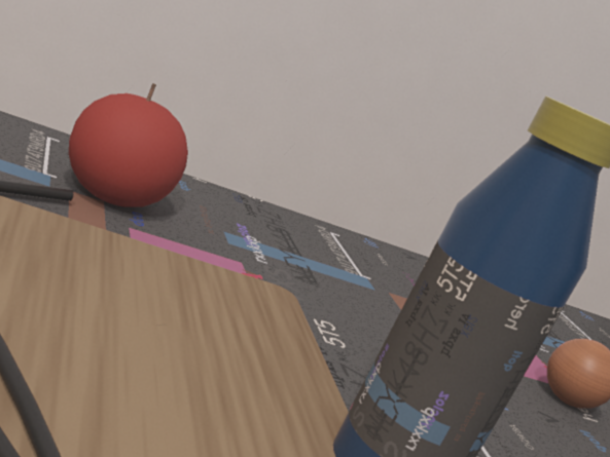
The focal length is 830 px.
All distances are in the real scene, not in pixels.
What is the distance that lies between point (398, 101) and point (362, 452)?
1.942 feet

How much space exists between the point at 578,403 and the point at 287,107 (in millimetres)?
446

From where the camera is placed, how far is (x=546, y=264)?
27.7cm

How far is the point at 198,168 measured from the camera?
830mm

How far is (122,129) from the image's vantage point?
1.449 feet

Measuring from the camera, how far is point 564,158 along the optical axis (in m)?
0.279

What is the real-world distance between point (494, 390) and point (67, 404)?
5.73 inches

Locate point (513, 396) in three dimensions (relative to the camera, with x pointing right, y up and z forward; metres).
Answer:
(0.115, -0.093, 0.467)

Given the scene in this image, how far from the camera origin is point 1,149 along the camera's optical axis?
0.480 m

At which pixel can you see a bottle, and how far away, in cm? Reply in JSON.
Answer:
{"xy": [479, 308], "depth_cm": 28.3}

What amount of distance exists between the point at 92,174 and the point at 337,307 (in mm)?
157

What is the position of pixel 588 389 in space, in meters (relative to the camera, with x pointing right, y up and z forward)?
(0.157, -0.090, 0.473)

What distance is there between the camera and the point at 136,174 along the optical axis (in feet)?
1.463

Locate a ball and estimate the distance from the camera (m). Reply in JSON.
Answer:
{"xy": [583, 373], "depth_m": 0.473}

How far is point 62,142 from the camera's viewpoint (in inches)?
21.33

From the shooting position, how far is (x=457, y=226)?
29.2 centimetres
